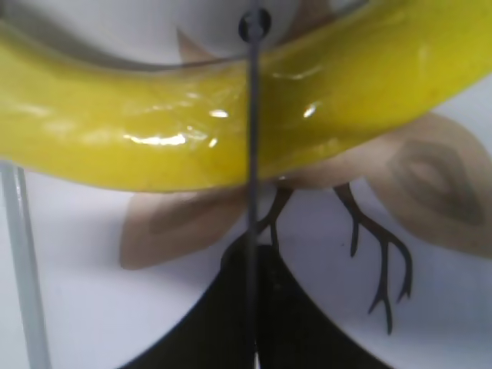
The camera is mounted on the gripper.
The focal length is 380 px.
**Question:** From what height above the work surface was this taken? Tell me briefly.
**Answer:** The camera is 127 millimetres above the work surface.

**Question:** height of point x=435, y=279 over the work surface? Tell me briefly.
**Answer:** Point x=435, y=279 is 0 millimetres above the work surface.

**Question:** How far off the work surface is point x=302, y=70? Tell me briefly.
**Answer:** Measured up from the work surface, point x=302, y=70 is at 24 millimetres.

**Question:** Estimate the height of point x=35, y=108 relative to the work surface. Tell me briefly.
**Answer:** Measured up from the work surface, point x=35, y=108 is at 29 millimetres.

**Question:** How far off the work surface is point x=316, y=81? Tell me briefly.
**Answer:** Measured up from the work surface, point x=316, y=81 is at 26 millimetres.

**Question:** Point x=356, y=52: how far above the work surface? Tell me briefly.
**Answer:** Point x=356, y=52 is 25 millimetres above the work surface.

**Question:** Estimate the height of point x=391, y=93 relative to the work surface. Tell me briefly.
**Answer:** Measured up from the work surface, point x=391, y=93 is at 26 millimetres.

